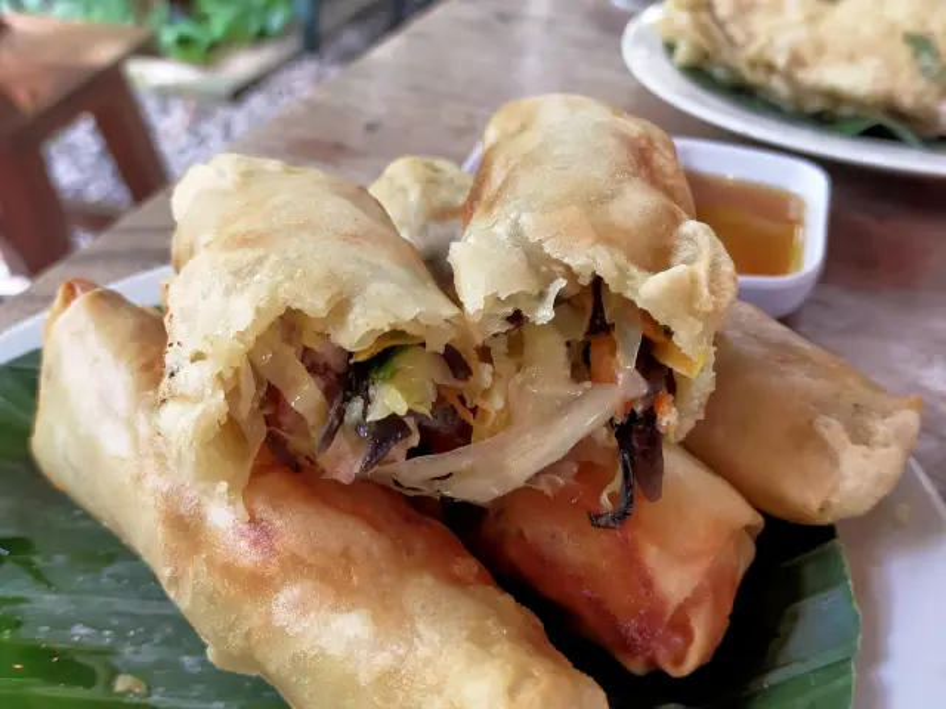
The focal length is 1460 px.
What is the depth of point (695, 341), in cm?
17.0
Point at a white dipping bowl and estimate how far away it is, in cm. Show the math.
Position in the image: (773, 176)
Edges: (478, 146), (824, 253)
Span in the image = √((824 − 478)² + (253 − 146)²) = 362 px
Physical span ≈ 6.8 cm
Distance = focal length × physical span ÷ span in the image = 1460 × 6.8 ÷ 362 = 27.4 cm
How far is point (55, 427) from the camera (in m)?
0.21
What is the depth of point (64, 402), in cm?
20.7
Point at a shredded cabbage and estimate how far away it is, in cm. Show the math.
Position in the image: (526, 435)
Edges: (432, 494), (612, 384)
Span in the image = √((612 − 432)² + (494 − 384)²) = 211 px
Physical span ≈ 2.7 cm
Distance = focal length × physical span ÷ span in the image = 1460 × 2.7 ÷ 211 = 18.7 cm
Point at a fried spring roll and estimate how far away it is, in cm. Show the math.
Position in the image: (580, 296)
Edges: (591, 520), (600, 104)
Span in the image = √((600 − 591)² + (520 − 104)²) = 416 px
Physical span ≈ 5.1 cm
Distance = focal length × physical span ÷ span in the image = 1460 × 5.1 ÷ 416 = 17.9 cm
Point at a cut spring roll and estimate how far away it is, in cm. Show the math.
Position in the image: (327, 346)
Edges: (176, 248), (535, 470)
Span in the image = √((535 − 176)² + (470 − 248)²) = 422 px
Physical span ≈ 5.1 cm
Distance = focal length × physical span ÷ span in the image = 1460 × 5.1 ÷ 422 = 17.6 cm
